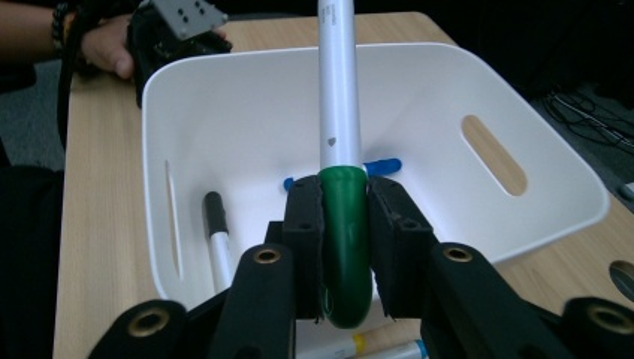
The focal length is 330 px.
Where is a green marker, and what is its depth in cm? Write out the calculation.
Position in the image: (340, 127)
Opposite edges: (321, 164), (360, 163)
Apparent size = √((360 − 321)² + (164 − 163)²) = 39 px
Actual size ≈ 1.3 cm
Depth = focal length × actual size ÷ apparent size = 330 × 1.3 ÷ 39 = 11.0 cm
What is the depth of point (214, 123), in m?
0.261
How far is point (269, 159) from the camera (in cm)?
31.8
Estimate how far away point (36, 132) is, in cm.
110.5
